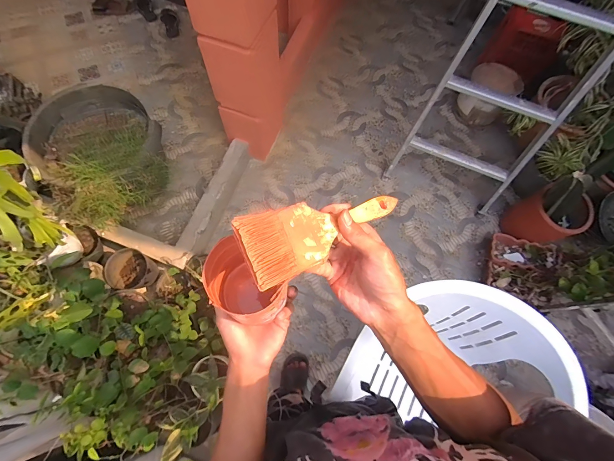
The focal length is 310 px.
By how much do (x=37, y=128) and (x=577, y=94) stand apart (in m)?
2.01

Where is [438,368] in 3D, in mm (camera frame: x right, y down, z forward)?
(148, 155, 346)

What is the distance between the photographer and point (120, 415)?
88.0 centimetres

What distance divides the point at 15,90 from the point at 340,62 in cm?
179.1

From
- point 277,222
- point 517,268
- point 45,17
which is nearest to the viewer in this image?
point 277,222

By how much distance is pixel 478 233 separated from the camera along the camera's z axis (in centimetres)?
155.9

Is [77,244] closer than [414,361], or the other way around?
[414,361]

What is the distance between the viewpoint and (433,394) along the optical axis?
35.4cm

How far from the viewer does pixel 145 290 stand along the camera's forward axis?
1454 millimetres

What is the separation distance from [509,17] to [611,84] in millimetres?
606

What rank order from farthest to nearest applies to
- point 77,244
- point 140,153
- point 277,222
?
point 140,153, point 77,244, point 277,222

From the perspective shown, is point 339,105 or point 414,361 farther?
point 339,105

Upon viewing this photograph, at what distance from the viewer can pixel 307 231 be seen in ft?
0.98

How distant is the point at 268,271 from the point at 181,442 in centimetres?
107.3

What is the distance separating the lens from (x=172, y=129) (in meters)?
1.71

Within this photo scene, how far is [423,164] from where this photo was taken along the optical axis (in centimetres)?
170.1

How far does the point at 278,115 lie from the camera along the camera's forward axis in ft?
5.34

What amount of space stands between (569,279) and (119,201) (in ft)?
5.91

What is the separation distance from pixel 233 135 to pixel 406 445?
1.51 m

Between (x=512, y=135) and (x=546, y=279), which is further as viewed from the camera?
(x=512, y=135)

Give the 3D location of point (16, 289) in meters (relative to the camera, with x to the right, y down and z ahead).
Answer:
(-0.853, 0.175, 0.906)

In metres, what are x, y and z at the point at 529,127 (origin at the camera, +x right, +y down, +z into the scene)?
(1.035, -0.481, 1.438)

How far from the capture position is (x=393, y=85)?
183.0cm
